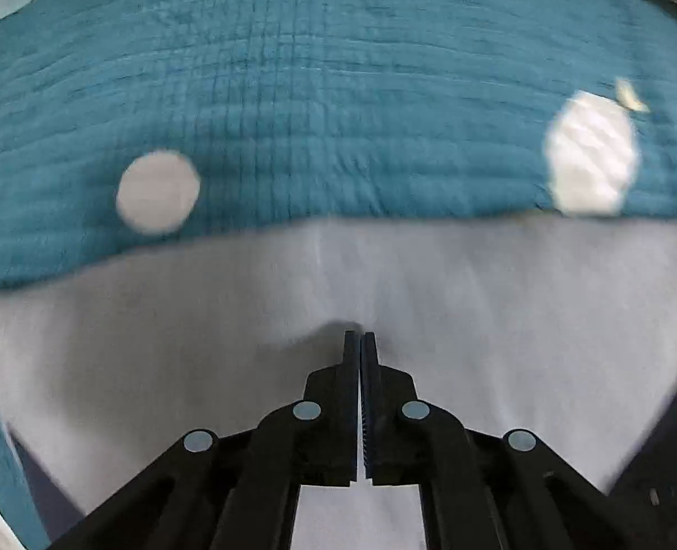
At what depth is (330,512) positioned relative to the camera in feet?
0.36

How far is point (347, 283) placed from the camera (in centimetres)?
11.7

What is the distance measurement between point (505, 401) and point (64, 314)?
7.14 inches

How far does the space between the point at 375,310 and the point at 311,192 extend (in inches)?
1.80

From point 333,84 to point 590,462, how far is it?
0.21 metres

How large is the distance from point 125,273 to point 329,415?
0.305ft

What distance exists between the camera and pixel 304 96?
10.9 cm

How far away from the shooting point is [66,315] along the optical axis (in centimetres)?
10.9

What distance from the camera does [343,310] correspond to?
11.6 centimetres

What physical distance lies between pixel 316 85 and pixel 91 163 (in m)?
0.10

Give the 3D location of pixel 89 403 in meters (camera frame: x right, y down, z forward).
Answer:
(-0.102, 0.054, 0.107)

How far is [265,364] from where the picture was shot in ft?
0.37

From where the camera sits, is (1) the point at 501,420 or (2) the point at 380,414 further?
(1) the point at 501,420

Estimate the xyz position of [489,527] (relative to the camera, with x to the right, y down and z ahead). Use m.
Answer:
(0.025, 0.044, 0.043)

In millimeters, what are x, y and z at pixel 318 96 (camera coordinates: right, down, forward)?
(-8, -62, 109)

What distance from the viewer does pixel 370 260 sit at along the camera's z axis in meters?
0.12

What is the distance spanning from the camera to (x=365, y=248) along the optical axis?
0.12 meters

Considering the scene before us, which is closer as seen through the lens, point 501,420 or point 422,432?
point 422,432

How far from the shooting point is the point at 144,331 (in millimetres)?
112

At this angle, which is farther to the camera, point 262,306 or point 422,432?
point 262,306

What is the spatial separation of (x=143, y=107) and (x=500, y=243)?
147 millimetres
